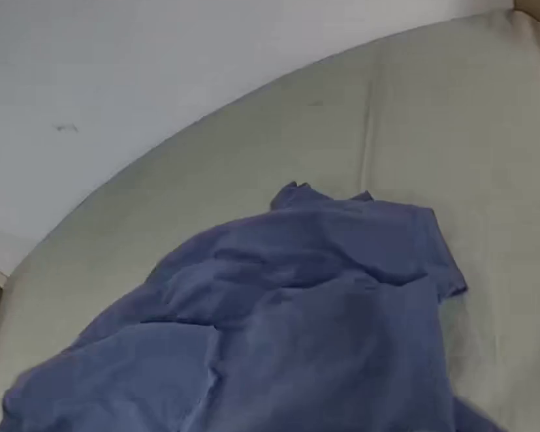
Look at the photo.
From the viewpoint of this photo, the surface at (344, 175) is 37.6cm away.
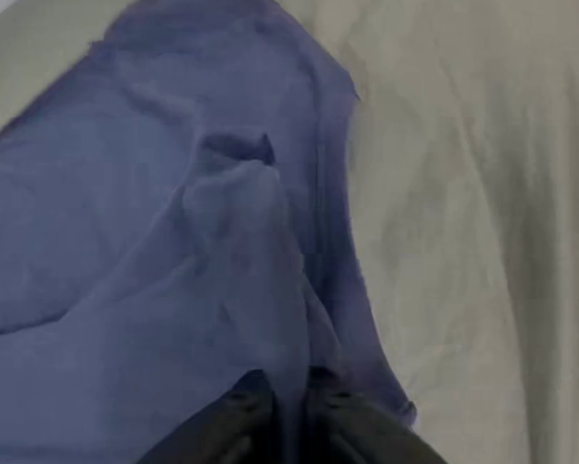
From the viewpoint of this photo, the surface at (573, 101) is 20.2cm away.
